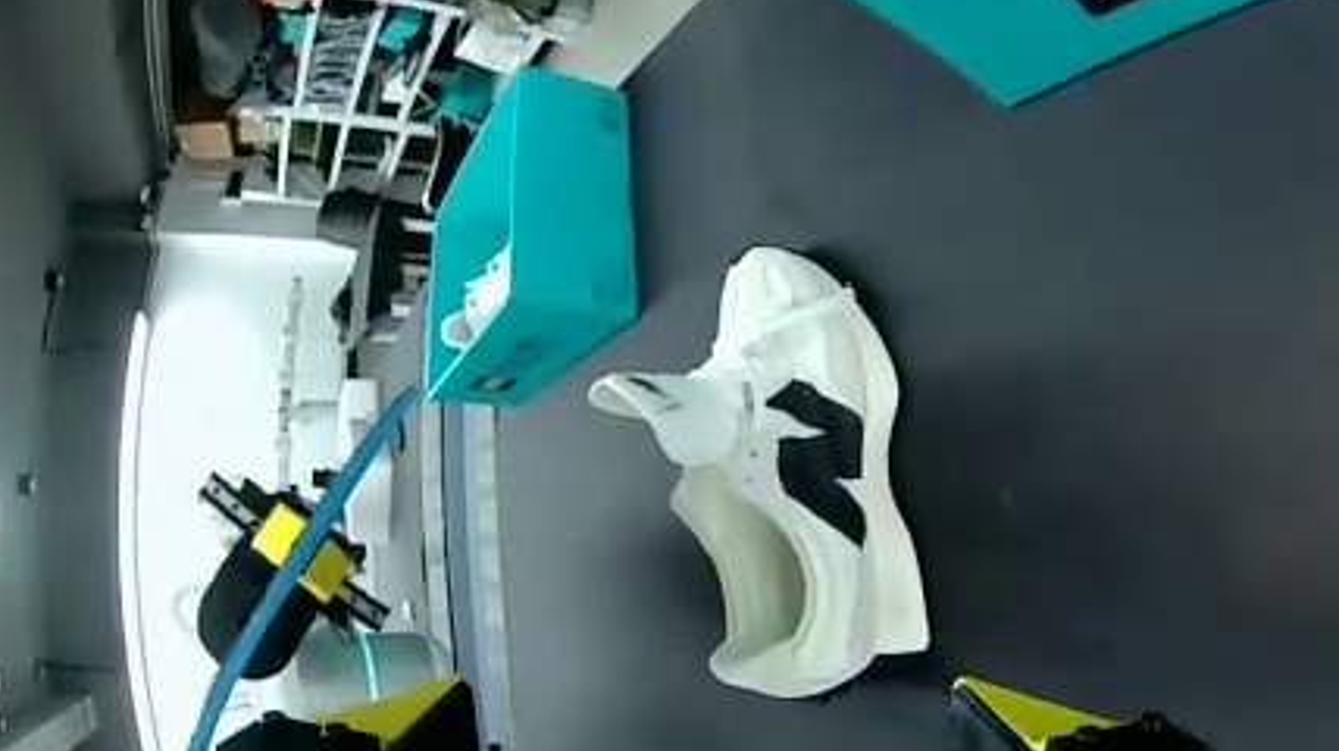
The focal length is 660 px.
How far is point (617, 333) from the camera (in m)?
0.684
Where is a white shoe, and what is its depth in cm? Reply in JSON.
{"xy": [774, 430], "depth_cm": 36.3}
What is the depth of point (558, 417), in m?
0.811
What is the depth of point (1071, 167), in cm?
29.1
